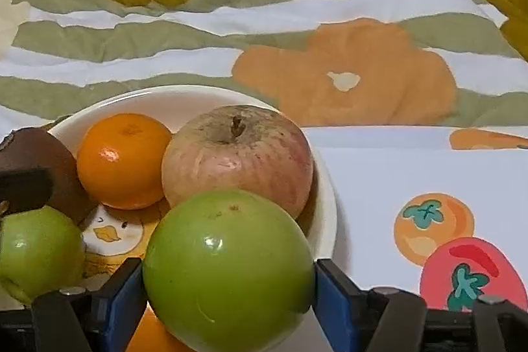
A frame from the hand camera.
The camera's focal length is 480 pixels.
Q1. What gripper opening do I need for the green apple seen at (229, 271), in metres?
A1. 0.046 m

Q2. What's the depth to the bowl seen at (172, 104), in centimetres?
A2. 31.0 cm

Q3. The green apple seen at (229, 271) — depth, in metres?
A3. 0.115 m

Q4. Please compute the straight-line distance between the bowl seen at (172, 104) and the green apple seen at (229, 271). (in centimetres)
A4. 20.7 cm

